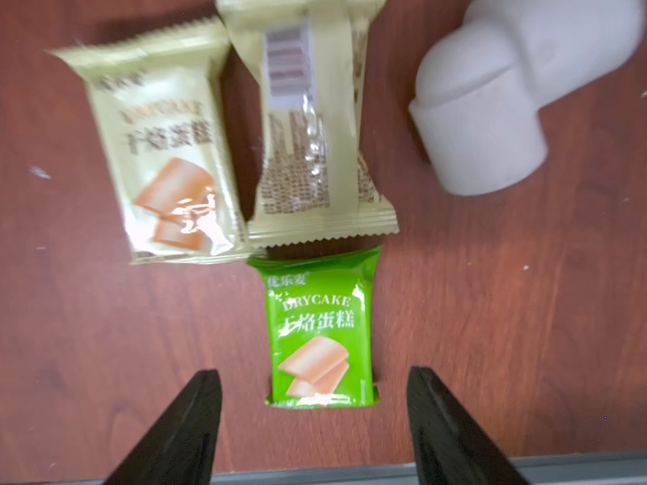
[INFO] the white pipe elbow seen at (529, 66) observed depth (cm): 9
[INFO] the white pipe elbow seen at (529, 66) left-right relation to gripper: right
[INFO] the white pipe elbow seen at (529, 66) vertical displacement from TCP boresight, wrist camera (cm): 8 up
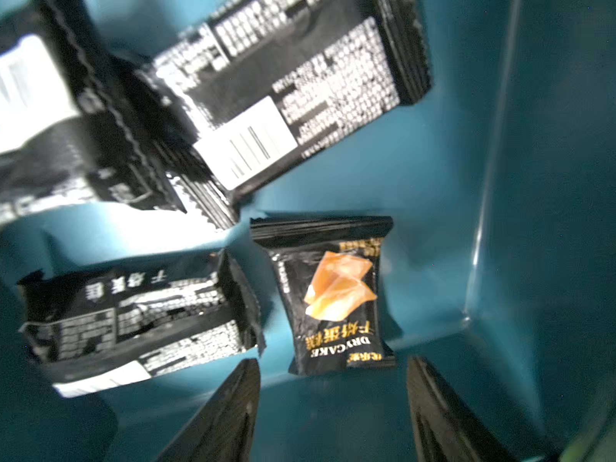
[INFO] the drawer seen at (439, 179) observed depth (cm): 11
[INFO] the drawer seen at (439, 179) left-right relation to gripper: right
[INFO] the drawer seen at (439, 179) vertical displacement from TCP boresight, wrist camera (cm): 6 up
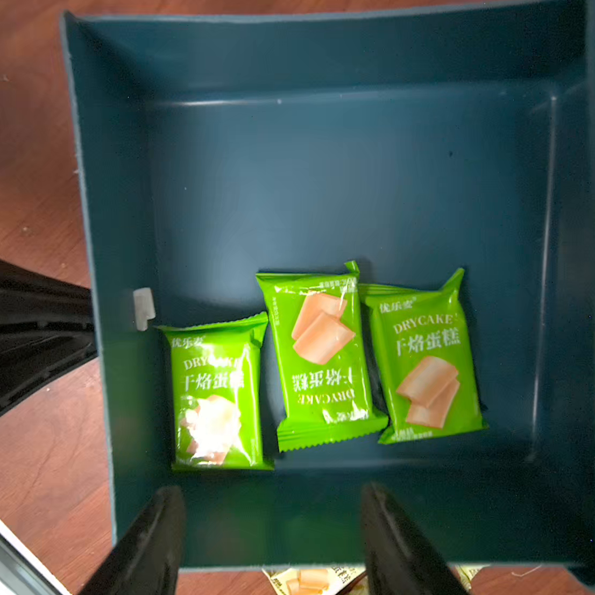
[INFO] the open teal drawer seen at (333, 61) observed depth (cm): 15
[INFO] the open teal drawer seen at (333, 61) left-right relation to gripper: right
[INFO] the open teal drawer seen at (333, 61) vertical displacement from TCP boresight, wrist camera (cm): 11 up
